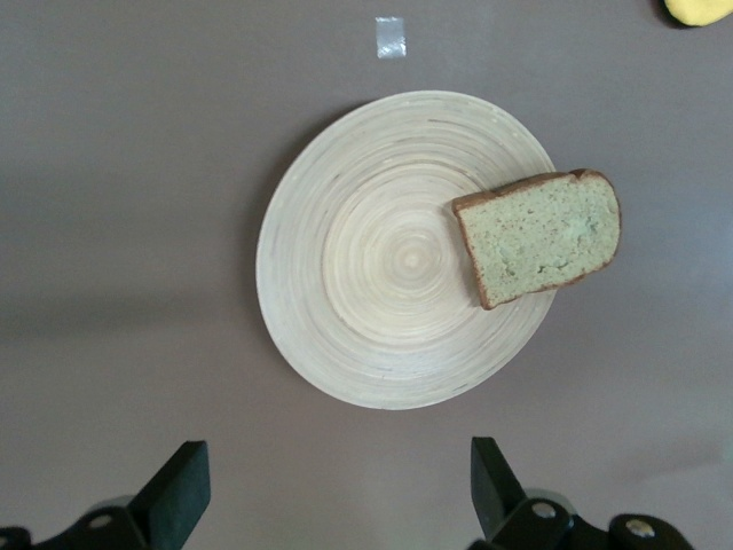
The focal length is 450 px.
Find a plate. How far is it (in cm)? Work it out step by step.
Pixel: (368, 291)
Edge pixels: (405, 93), (405, 408)
Span in the image = 408 - 93 = 315 px
Real span ≈ 30.0 cm
Distance from the camera = focal length * real span / span in the image = 450 * 30.0 / 315 = 42.9 cm
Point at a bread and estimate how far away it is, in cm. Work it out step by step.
Pixel: (541, 232)
Edge pixels: (470, 255), (619, 209)
Span in the image = sqrt((619 - 470)^2 + (255 - 209)^2) = 156 px
Real span ≈ 13.9 cm
Distance from the camera = focal length * real span / span in the image = 450 * 13.9 / 156 = 40.1 cm
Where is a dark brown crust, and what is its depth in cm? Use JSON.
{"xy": [525, 183], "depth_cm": 40.1}
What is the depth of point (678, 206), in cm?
51.4
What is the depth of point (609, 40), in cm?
42.1
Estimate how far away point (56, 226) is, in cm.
34.0
